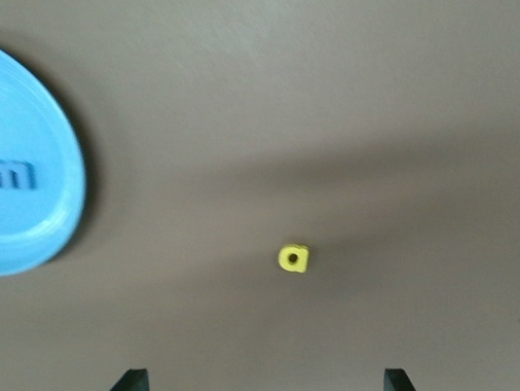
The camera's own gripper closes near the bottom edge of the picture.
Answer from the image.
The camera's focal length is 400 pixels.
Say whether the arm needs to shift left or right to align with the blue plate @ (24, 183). left
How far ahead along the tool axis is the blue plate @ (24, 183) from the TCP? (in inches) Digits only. 6.9
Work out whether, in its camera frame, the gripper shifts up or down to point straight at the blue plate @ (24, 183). up
